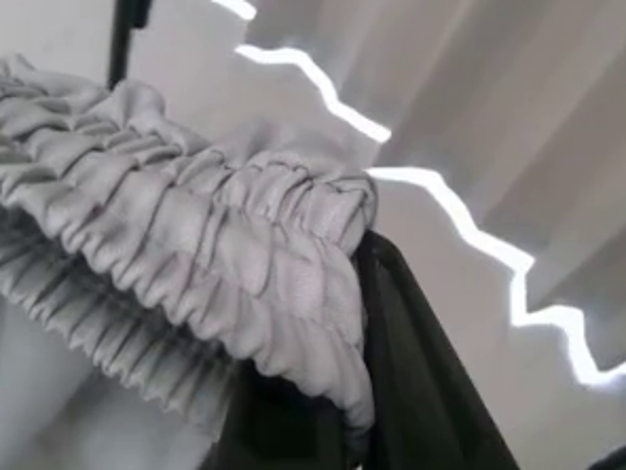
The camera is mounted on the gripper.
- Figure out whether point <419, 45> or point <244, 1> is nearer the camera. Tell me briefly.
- Point <419, 45> is nearer.
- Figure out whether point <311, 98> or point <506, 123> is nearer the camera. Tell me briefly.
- Point <506, 123> is nearer.
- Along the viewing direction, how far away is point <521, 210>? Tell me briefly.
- It's about 1.37 m away.
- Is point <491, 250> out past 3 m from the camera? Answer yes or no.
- no
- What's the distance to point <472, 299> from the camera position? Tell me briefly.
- About 1.35 m.
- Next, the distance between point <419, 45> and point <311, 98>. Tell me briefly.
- roughly 0.29 m
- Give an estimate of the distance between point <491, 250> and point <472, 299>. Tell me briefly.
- It comes to 0.14 m.
